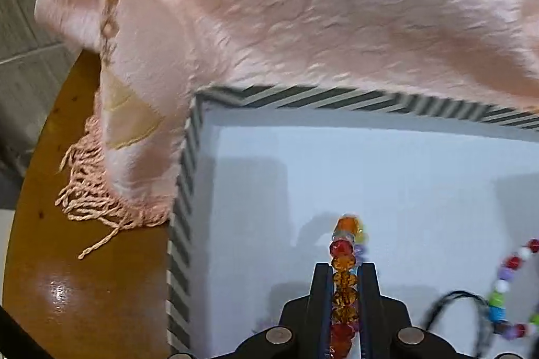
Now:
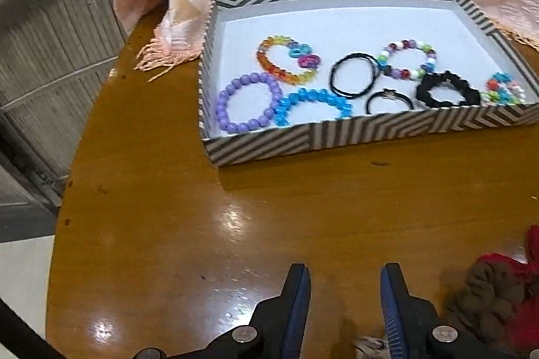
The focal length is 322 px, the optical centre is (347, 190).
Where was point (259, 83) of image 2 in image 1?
hidden
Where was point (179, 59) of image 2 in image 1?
[128, 219]
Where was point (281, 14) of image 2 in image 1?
[333, 129]
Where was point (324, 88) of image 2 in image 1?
out of view
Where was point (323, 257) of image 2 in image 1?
out of view
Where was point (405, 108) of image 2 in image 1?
out of view
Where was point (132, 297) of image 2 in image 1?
out of view
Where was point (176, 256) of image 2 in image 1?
out of view
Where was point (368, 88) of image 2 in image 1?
out of view
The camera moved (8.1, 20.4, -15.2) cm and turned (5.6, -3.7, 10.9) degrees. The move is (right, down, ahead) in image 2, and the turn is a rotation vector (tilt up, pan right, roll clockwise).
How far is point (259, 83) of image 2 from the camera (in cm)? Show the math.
Match in image 1: hidden, so can't triangulate
Estimated depth ~ 29.0 cm
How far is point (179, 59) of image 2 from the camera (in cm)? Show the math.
Match in image 1: (128, 219)
Lens distortion: too large to triangulate
Estimated depth ~ 31.1 cm
